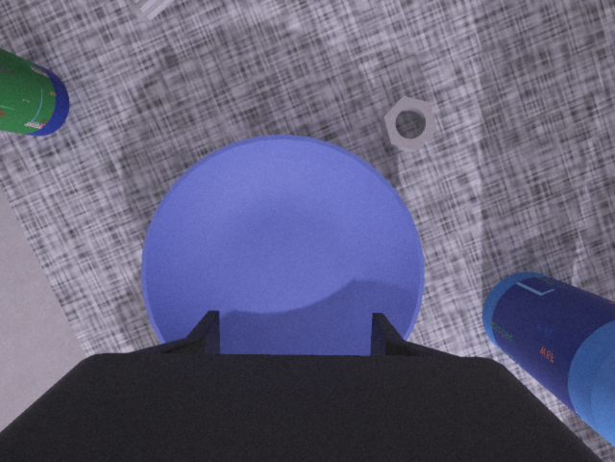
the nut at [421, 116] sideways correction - right 85 millimeters
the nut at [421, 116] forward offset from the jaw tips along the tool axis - 130 millimeters
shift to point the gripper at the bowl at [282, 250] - left 11 millimeters / up 5 millimeters
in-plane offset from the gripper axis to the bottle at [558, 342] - right 142 millimeters / down 28 millimeters
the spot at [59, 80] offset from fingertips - left 165 millimeters / up 125 millimeters / forward 143 millimeters
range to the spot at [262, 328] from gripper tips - 146 millimeters
